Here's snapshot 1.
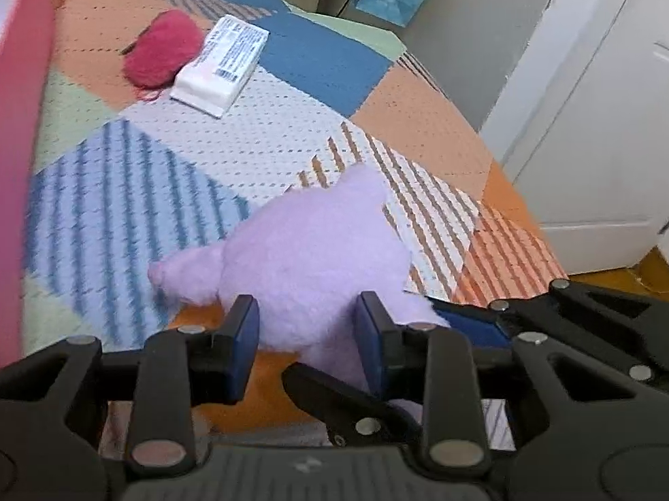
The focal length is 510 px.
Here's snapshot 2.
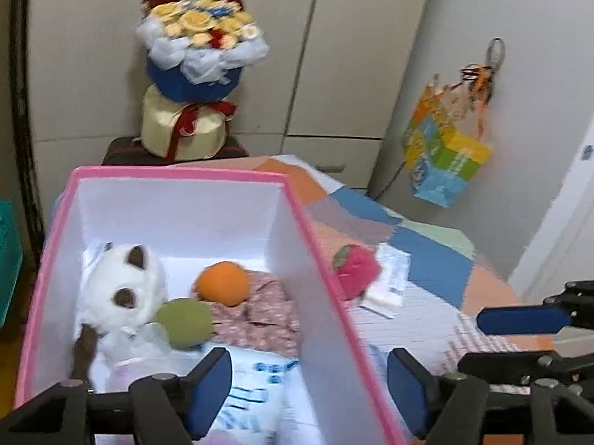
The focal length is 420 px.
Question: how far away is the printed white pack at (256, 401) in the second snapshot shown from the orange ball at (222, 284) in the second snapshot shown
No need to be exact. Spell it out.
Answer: One hundred six millimetres

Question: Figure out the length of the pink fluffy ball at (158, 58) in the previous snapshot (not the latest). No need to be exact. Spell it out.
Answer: Sixty-two millimetres

